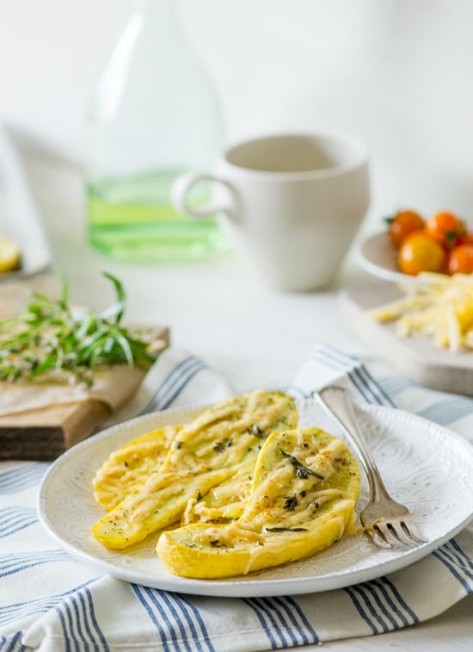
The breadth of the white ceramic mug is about 0.11 m.
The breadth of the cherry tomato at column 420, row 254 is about 0.03 m.
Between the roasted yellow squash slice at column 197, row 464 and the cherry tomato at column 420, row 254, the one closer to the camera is the roasted yellow squash slice.
